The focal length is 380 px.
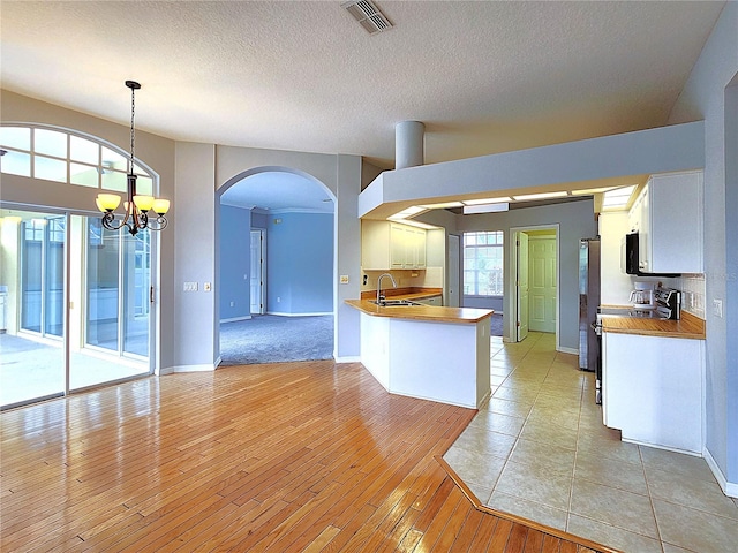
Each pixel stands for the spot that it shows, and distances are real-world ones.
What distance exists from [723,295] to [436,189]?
232 centimetres

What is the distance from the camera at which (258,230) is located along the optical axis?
10.7 metres

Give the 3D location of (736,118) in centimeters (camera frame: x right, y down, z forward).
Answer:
(217, -94, 224)

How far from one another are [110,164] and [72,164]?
390 mm

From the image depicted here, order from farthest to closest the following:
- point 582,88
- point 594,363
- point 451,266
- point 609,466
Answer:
point 451,266 > point 594,363 > point 582,88 > point 609,466

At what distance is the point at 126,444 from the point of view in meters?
2.94

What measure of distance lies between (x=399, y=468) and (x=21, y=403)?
381 cm

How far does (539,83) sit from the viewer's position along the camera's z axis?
128 inches

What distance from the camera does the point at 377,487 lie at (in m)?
2.35

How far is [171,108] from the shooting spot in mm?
3865

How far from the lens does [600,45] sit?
2686 millimetres

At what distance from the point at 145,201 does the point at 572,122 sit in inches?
173

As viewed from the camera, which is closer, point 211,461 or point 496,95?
point 211,461

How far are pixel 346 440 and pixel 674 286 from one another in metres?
3.51

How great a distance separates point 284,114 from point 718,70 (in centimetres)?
353

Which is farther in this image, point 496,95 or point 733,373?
point 496,95

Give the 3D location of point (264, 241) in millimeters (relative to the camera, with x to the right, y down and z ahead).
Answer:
(-2997, -1010, 10844)

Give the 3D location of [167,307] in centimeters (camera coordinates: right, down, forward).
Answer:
(-259, 39, 486)

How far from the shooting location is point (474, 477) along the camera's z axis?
2.44 metres

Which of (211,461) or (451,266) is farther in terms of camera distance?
(451,266)

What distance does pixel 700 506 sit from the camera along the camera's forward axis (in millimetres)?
2113

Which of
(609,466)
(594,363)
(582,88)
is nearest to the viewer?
(609,466)

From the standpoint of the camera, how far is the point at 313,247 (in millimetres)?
10586
